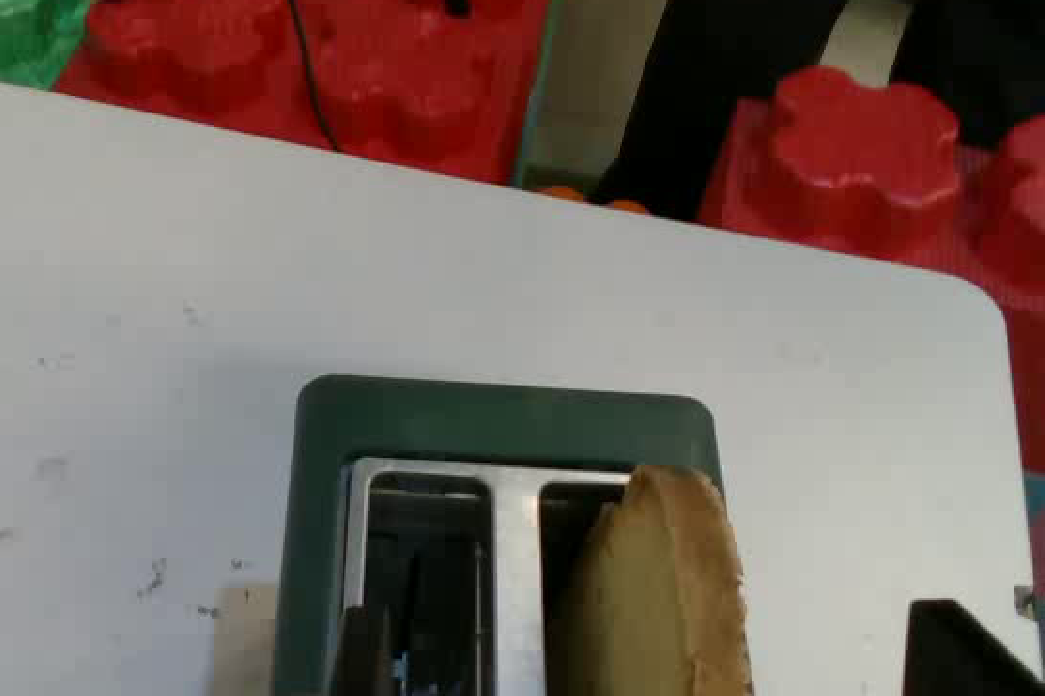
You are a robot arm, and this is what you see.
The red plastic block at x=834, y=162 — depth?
About 75.5 cm.
